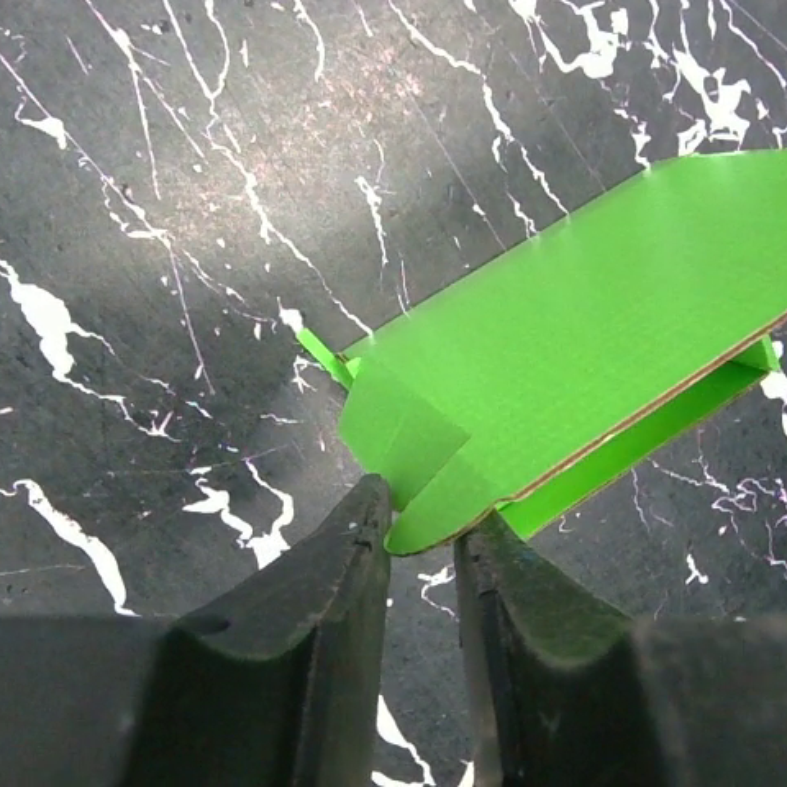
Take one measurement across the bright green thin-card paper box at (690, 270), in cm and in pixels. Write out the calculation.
True size ≈ 8.4 cm
Endpoints: (644, 174), (746, 388)
Size in pixels = sqrt((746 - 644)^2 + (388 - 174)^2) = 237 px
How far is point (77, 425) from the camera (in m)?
0.21
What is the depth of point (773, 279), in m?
0.14
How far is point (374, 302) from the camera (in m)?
0.23
